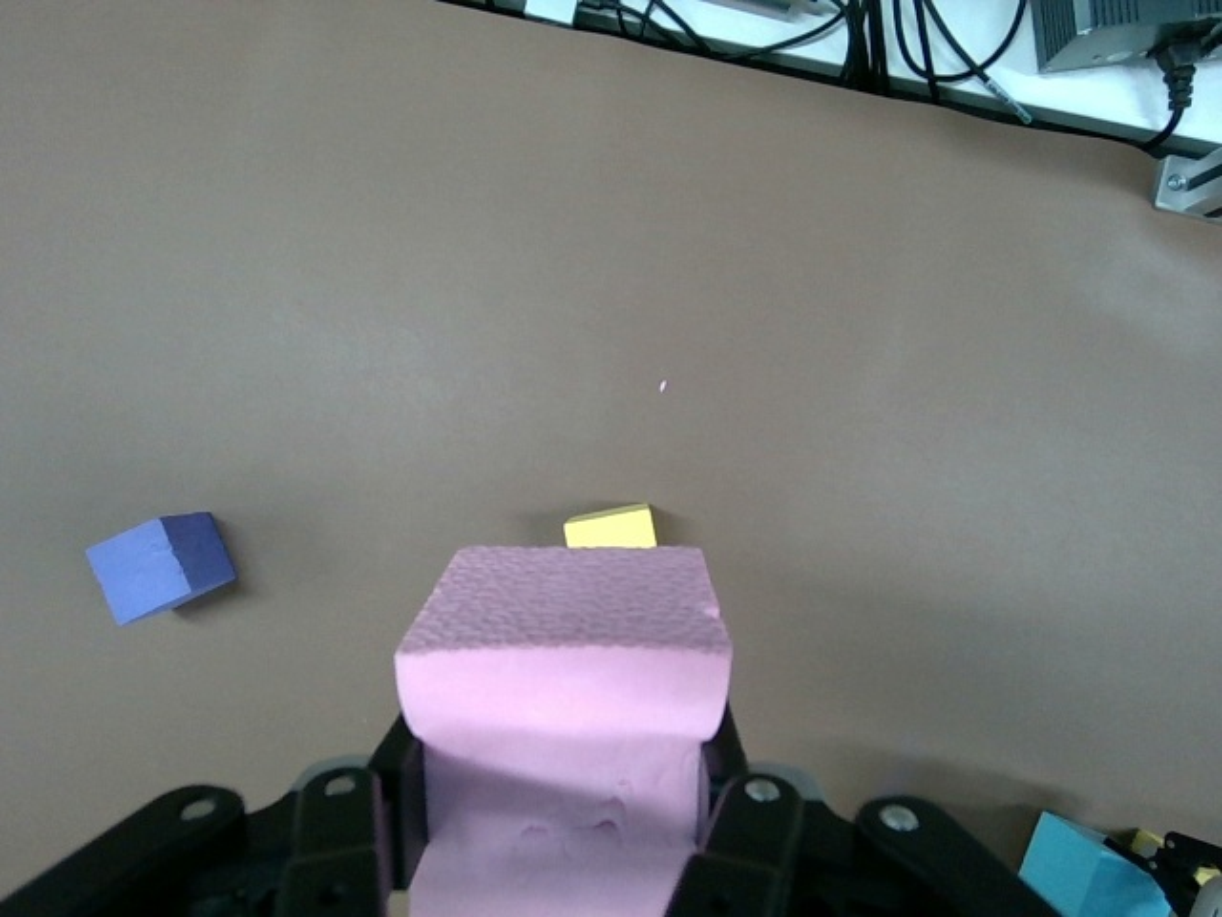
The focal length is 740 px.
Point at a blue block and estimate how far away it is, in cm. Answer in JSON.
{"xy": [172, 558], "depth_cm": 51.9}
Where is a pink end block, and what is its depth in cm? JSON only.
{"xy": [562, 673], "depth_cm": 13.0}
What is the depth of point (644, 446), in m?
0.57
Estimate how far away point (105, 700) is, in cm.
58.0
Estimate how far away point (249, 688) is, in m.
0.58
